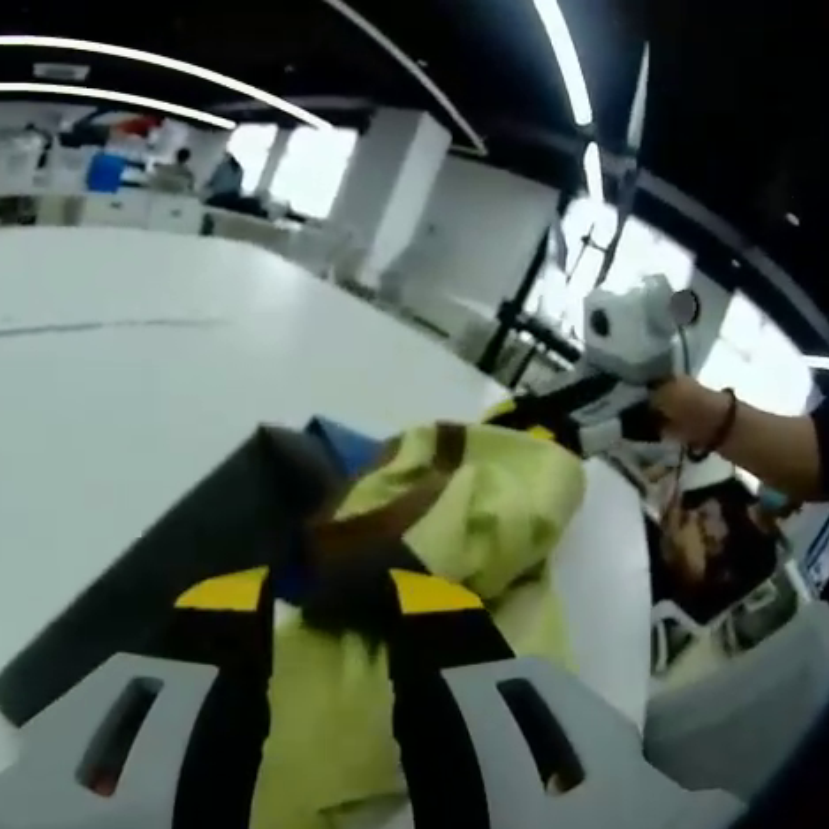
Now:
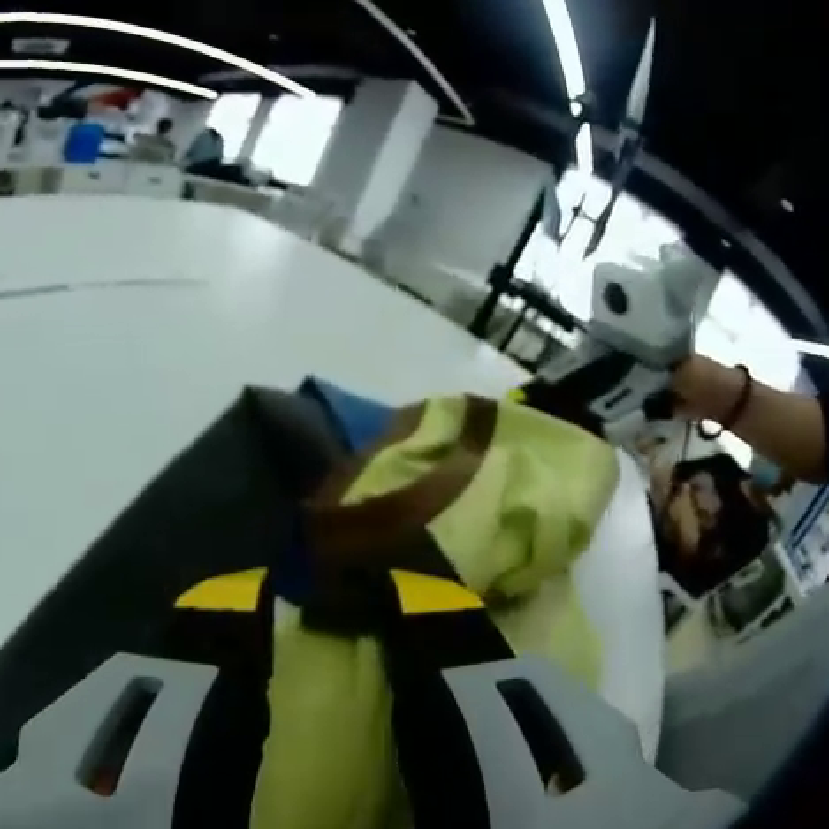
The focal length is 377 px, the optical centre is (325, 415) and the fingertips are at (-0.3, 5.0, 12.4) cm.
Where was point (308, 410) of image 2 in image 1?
[313, 447]
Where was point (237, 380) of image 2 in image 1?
[252, 419]
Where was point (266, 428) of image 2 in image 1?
[278, 462]
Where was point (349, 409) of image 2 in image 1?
[347, 444]
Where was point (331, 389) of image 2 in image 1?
[334, 428]
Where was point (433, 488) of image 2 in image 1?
[408, 504]
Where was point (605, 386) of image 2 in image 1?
[586, 401]
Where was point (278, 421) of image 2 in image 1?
[289, 456]
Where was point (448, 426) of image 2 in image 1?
[422, 451]
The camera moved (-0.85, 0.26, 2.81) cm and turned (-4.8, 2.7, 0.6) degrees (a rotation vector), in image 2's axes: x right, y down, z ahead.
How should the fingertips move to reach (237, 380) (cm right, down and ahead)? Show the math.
In image 1: (252, 419)
Lens distortion: small
Corrected for the turn = (252, 419) rotated by (4.8, -2.7, -0.6) degrees = (233, 388)
Parallax in y = 388 - 380 = 8 px, too small to triangulate
Depth: about 24.1 cm
Right of the camera = (x - centre x) * depth / focal length = (237 - 325) * 24.1 / 377 = -5.6 cm
Down from the camera = (y - centre y) * depth / focal length = (380 - 415) * 24.1 / 377 = -2.2 cm
Offset = (right, down, depth) - fingertips = (-5.6, -2.2, 24.1) - (-0.3, 5.0, 12.4) = (-5.3, -7.2, 11.7) cm
Between the fingers? no
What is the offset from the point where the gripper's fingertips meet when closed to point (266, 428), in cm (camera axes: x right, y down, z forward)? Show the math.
In image 1: (278, 462)
Lens distortion: small
Corrected for the turn = (278, 462) rotated by (4.8, -2.7, -0.6) degrees = (261, 431)
Parallax in x = 261 - 266 = -5 px, too small to triangulate
Depth: about 19.5 cm
Right of the camera = (x - centre x) * depth / focal length = (266 - 325) * 19.5 / 377 = -3.1 cm
Down from the camera = (y - centre y) * depth / focal length = (428 - 415) * 19.5 / 377 = 0.7 cm
Offset = (right, down, depth) - fingertips = (-3.1, 0.7, 19.5) - (-0.3, 5.0, 12.4) = (-2.8, -4.3, 7.1) cm
Between the fingers? no
